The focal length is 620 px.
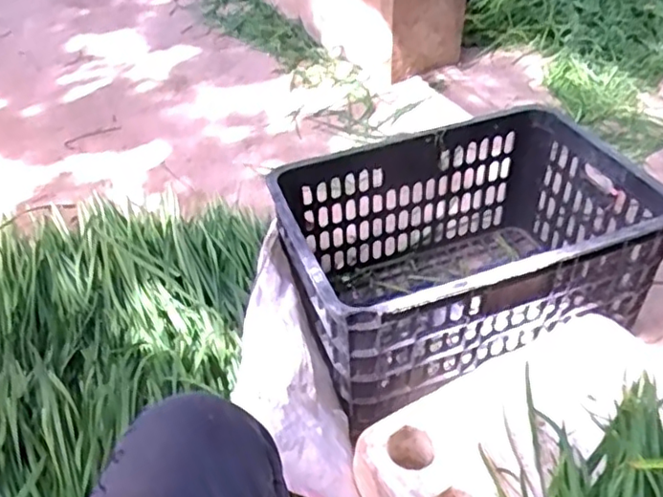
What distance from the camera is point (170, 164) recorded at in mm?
1430

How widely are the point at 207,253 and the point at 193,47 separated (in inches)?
44.57

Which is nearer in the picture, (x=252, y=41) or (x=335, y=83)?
(x=335, y=83)

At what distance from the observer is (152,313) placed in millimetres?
859

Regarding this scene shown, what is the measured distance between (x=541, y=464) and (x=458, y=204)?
0.550 m

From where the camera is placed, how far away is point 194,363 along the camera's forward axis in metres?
0.826

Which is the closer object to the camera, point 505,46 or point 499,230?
point 499,230

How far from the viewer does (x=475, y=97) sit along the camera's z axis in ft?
5.189

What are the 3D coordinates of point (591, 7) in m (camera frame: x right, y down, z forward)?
(0.696, -0.648, 1.720)

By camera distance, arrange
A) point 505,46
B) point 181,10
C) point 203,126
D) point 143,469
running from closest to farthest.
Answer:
point 143,469
point 203,126
point 505,46
point 181,10

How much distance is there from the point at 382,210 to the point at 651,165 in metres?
0.638

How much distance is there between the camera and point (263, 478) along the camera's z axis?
1.479 feet

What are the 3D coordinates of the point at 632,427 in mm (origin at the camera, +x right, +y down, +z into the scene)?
(299, 179, 641)

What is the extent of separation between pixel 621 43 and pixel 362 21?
66.9cm

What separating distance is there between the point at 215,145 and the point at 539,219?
0.761m

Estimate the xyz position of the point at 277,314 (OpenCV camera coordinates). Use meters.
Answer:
(-0.070, 0.087, 0.810)

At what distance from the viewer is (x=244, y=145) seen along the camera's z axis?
147.9 centimetres

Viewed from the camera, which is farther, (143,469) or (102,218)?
(102,218)

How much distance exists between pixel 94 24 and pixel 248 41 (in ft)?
1.768

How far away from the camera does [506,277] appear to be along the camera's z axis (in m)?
0.741

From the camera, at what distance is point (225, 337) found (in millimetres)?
869

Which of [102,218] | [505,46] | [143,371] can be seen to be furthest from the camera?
[505,46]

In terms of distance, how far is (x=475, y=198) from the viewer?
111.4cm
